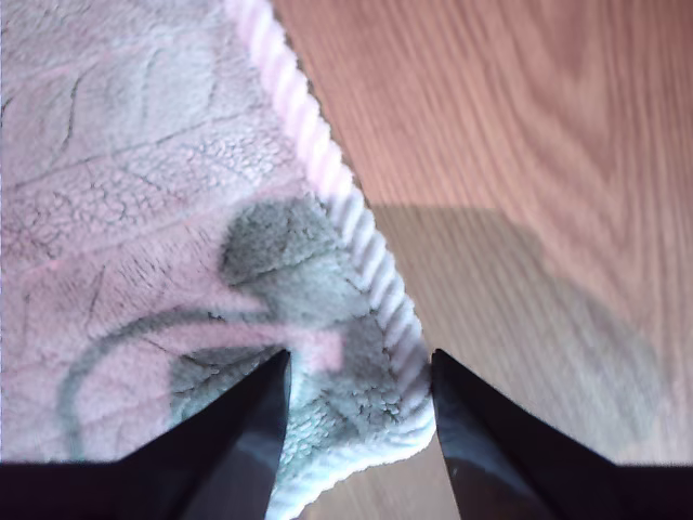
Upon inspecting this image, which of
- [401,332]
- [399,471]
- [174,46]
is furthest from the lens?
[399,471]

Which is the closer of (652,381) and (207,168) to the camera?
(207,168)

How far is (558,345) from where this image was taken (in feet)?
0.558

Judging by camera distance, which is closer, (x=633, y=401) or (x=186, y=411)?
(x=186, y=411)

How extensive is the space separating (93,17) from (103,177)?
3.7cm

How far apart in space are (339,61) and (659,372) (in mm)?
158

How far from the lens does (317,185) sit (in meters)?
0.132

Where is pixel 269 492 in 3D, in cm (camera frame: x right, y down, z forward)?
(-1.9, 5.1, 11.0)

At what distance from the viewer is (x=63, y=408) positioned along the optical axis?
126 mm

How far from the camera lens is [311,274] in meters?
0.133

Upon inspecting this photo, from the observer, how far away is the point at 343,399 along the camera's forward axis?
0.139m

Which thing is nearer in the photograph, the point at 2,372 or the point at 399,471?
the point at 2,372

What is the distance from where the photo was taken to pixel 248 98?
0.409 ft

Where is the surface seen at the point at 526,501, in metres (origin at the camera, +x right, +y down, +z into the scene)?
(0.027, 0.037, 0.077)

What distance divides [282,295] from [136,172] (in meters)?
0.047

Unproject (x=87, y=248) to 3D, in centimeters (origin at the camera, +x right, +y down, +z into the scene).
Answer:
(-6.6, -0.3, 12.2)

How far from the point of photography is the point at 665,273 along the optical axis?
0.176 m

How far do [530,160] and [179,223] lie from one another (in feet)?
0.357

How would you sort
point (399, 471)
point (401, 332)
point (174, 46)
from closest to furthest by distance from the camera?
1. point (174, 46)
2. point (401, 332)
3. point (399, 471)

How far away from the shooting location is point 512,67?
0.500 feet

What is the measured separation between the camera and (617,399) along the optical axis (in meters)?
0.179

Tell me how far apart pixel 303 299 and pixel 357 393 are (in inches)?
1.25

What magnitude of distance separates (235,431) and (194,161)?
6.8cm
